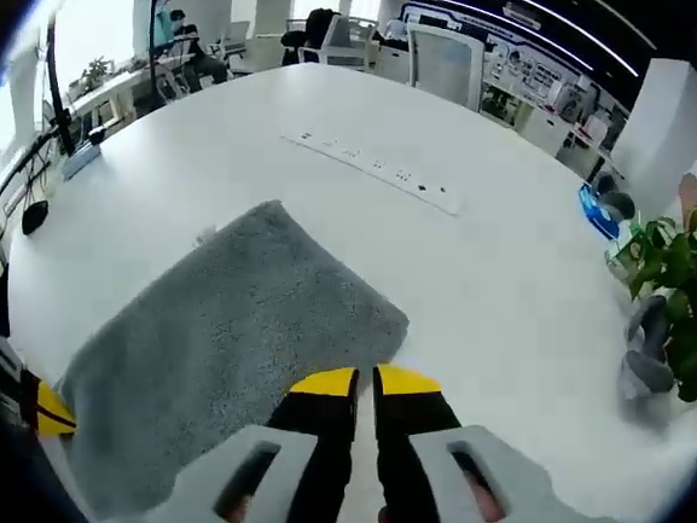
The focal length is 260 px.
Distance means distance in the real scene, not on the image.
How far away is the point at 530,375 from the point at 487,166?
380 millimetres

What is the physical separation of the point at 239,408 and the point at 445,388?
151 millimetres

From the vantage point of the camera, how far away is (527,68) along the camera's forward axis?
3400 millimetres

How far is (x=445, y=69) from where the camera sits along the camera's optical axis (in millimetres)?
762

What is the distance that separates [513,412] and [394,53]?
9.123 ft

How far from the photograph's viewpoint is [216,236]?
0.204 m

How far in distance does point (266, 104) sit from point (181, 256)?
1.357ft

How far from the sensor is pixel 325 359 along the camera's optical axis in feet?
0.551

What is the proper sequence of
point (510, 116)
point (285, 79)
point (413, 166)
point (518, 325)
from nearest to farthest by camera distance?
point (518, 325), point (413, 166), point (285, 79), point (510, 116)

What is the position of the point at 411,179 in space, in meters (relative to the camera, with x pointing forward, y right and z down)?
(0.329, 0.085, -0.112)

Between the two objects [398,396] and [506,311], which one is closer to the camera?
[398,396]

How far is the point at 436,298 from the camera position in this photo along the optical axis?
220mm

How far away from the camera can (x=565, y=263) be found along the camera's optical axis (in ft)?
0.916

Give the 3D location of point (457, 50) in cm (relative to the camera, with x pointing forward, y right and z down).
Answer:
(62.3, 38.7, -76.5)

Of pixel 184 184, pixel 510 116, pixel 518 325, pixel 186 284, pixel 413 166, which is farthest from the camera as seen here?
pixel 510 116

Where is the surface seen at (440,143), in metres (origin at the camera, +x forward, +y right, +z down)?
(0.427, 0.174, -0.225)

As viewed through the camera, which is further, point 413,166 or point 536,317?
point 413,166

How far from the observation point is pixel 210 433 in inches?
4.95

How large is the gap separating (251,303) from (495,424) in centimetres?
21.9

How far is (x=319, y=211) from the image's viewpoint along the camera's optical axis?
0.267 metres

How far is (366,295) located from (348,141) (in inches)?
10.94

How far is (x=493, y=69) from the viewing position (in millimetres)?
1930

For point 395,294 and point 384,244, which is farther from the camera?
point 384,244
